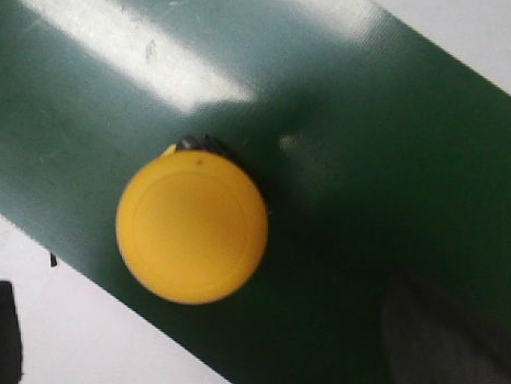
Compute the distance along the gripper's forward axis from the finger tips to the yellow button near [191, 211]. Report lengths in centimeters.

0.7 centimeters

